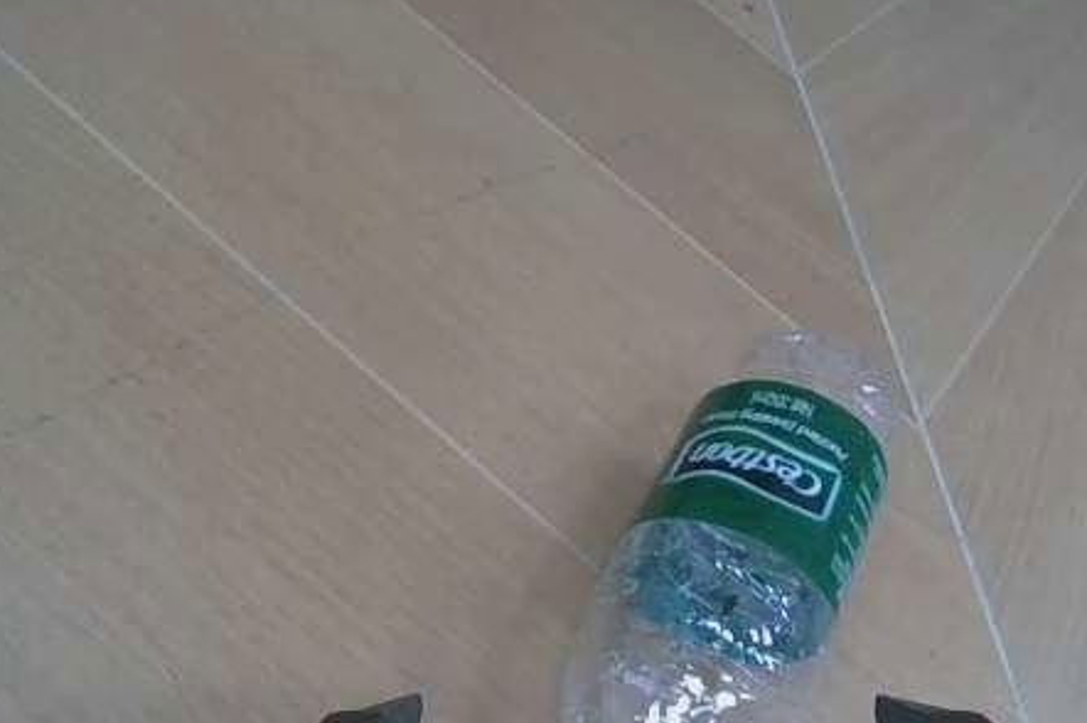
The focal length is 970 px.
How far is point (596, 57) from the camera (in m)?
0.412
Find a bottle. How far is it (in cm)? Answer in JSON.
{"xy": [716, 598], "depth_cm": 23.0}
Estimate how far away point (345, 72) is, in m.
0.353
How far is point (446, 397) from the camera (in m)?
0.297
